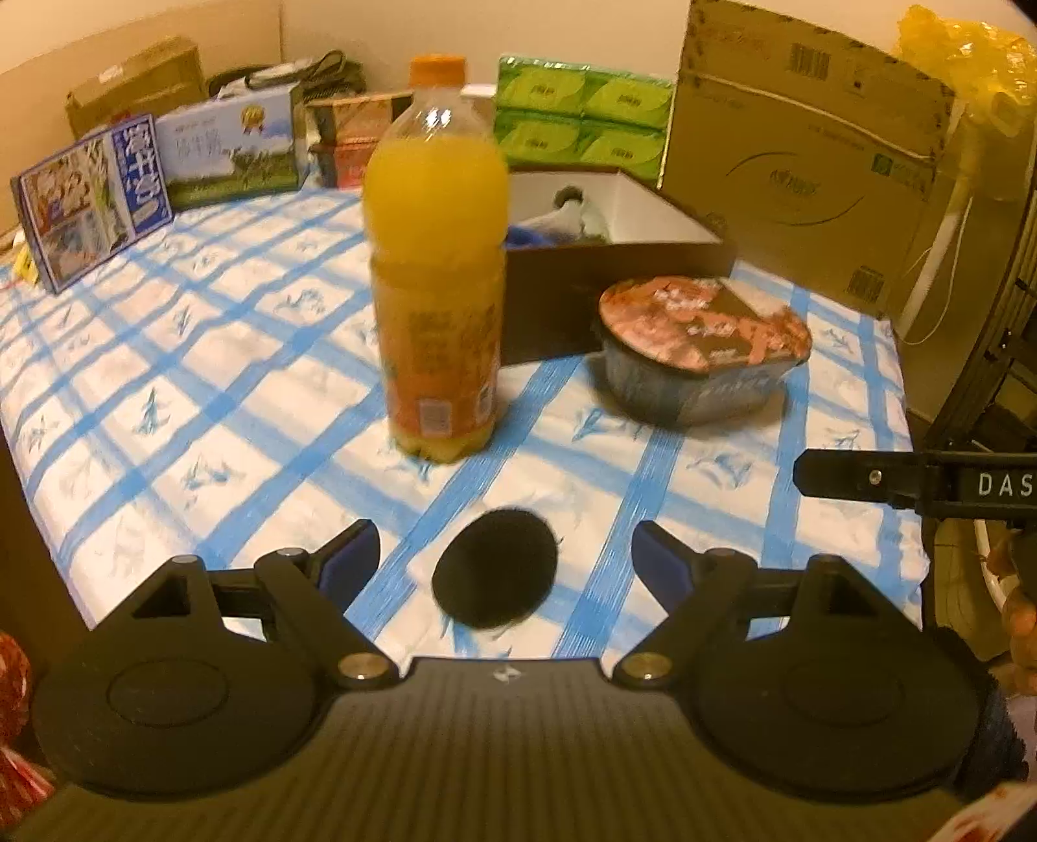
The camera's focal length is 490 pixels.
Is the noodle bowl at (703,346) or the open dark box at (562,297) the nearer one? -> noodle bowl
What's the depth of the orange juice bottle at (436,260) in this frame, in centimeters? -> 25.6
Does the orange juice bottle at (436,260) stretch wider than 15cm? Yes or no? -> No
